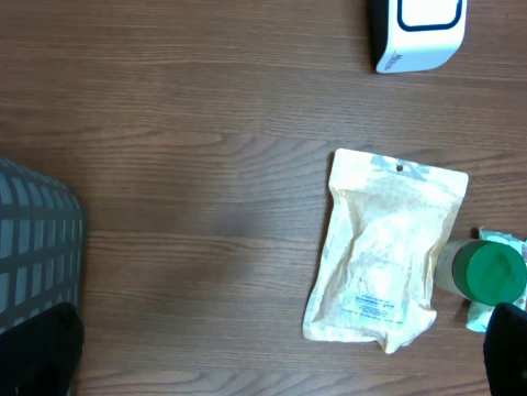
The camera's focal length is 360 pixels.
I need the width of the packet at 397,197. Answer in meters.
=> About 0.130 m
real length of the packet at 397,197 in meters?
=> About 0.217 m
Now determine: the green-lidded jar or the packet at 397,197, which is farther from the camera?
=> The packet
